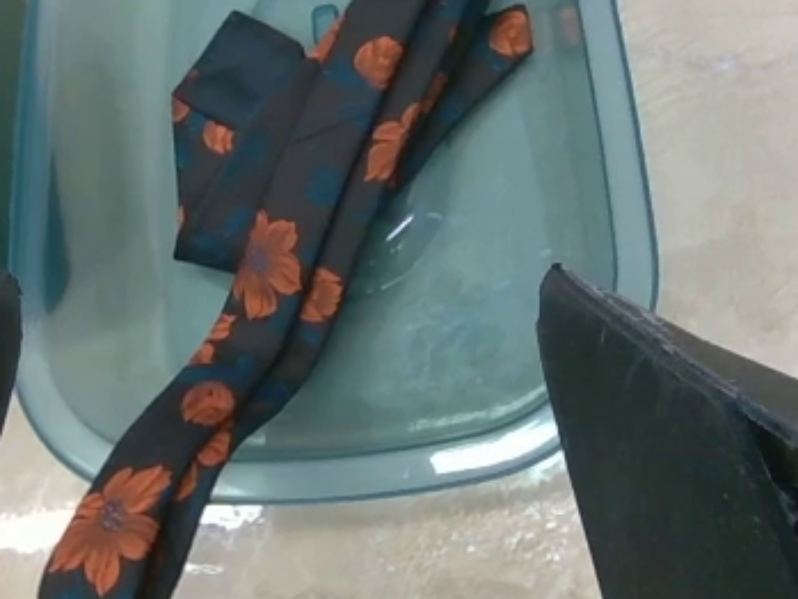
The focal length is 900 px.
Operator: Current distance from fingertips to the fabric @ (293, 142)?
Robot: 238 millimetres
